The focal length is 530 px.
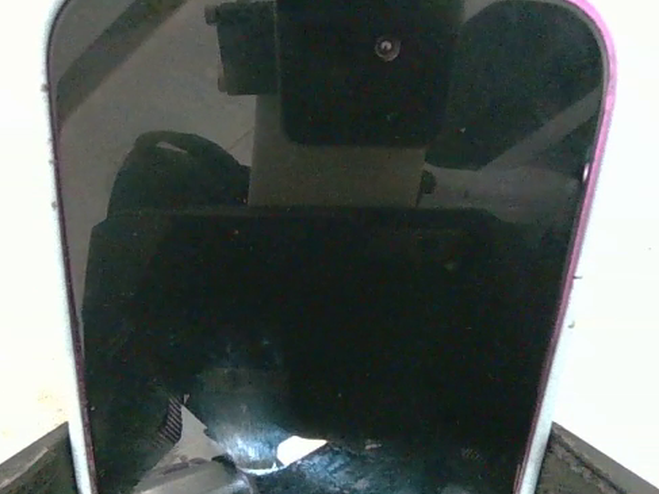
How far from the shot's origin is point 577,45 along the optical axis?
74 millimetres

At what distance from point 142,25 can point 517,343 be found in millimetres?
73

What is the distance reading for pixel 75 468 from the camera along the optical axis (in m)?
0.083

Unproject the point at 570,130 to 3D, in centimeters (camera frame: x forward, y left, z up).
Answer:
(7.7, -3.4, 1.6)

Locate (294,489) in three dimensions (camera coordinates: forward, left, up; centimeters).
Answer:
(9.0, 0.6, -4.2)

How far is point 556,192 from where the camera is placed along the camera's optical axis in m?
0.079

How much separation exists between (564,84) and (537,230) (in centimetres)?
2.1

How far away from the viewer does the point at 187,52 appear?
0.073 metres

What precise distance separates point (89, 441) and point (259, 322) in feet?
0.113

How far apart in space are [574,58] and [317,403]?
64 millimetres

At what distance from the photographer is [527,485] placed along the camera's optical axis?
88mm

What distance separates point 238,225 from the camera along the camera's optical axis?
8.0 cm

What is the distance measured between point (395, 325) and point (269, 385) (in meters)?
0.023

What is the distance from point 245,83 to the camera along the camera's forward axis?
7.5 cm

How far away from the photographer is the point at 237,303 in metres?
0.083

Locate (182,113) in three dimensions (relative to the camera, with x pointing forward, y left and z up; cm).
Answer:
(7.6, 2.1, 1.9)

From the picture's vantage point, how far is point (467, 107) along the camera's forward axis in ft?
0.249
